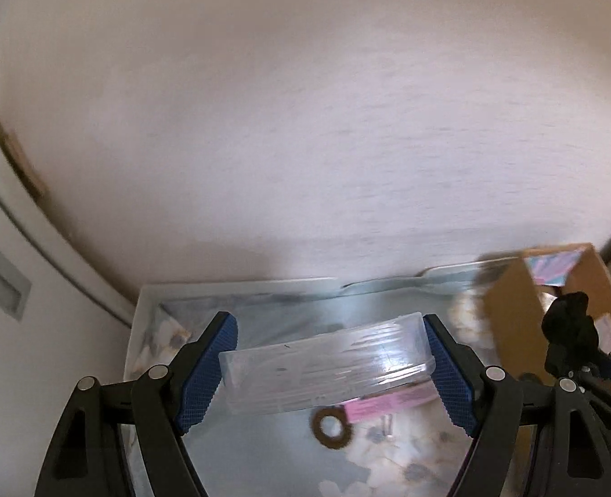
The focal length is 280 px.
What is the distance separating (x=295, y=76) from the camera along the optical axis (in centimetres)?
17.3

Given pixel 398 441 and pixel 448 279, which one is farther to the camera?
pixel 448 279

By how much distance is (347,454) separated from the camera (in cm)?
25.4

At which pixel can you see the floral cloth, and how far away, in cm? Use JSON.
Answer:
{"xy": [273, 473], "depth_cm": 24.6}

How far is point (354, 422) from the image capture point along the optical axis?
27.7cm

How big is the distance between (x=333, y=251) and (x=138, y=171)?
234mm

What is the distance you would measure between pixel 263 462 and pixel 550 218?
47.7 centimetres

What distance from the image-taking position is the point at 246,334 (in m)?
0.364

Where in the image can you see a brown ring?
[327,425]

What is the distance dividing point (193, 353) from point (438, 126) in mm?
229

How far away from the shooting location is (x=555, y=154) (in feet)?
0.634

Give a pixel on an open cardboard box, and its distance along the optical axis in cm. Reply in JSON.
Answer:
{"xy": [505, 324], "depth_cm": 27.0}

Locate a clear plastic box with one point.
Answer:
(325, 364)

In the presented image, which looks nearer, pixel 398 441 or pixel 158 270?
pixel 398 441

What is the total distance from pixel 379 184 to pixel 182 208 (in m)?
0.202

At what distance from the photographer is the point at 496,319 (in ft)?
0.955

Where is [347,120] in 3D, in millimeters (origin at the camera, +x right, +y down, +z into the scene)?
(31, -100, 200)

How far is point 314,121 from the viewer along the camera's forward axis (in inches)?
7.98

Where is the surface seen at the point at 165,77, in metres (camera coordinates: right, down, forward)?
(-0.110, -0.129, 0.165)

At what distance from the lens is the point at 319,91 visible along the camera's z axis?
18.2 cm

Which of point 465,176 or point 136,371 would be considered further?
point 136,371

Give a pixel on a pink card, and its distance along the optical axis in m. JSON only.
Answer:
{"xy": [384, 404], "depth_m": 0.278}
